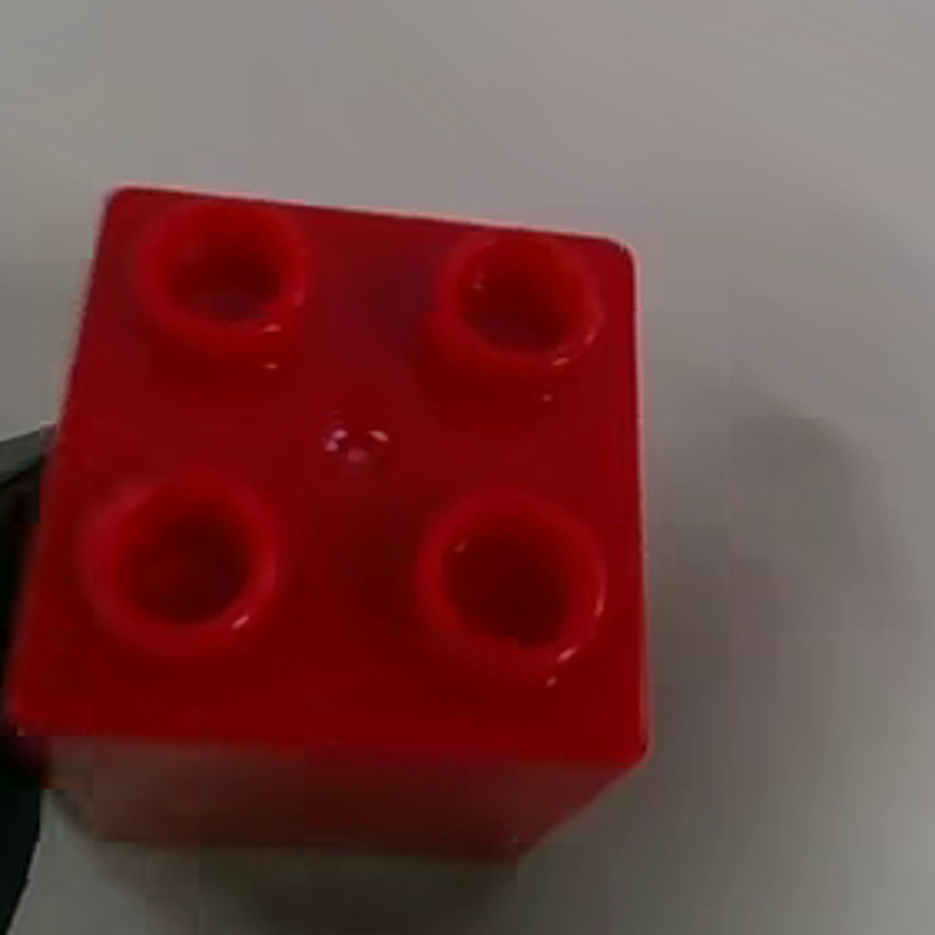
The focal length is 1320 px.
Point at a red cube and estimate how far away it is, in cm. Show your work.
Pixel: (336, 532)
Edge pixels: (40, 504), (640, 566)
Size in pixels = √((640 - 40)² + (566 - 504)²) = 603 px
Physical size ≈ 3.5 cm
Distance = focal length × physical size / size in pixels = 1320 × 3.5 / 603 = 7.7 cm
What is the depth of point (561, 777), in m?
0.075
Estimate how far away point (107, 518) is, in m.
0.071
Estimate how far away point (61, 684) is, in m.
0.069
